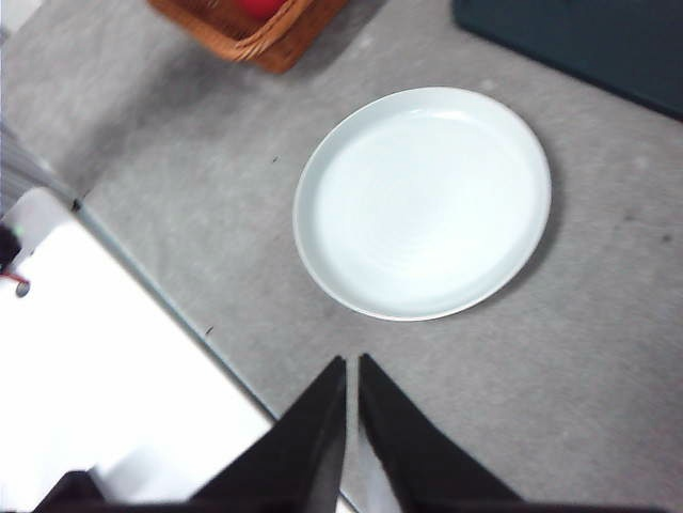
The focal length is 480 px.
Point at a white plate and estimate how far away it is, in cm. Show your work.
Position in the image: (423, 200)
Edges: (294, 204), (551, 204)
Apparent size = 551 - 294 = 257 px
True size ~ 18.7 cm
Distance from the camera = focal length * true size / apparent size = 480 * 18.7 / 257 = 34.9 cm
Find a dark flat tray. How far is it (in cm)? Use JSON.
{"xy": [577, 48], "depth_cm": 35.8}
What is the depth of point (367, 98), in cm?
41.5
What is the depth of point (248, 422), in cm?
35.0
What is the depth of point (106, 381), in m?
0.404
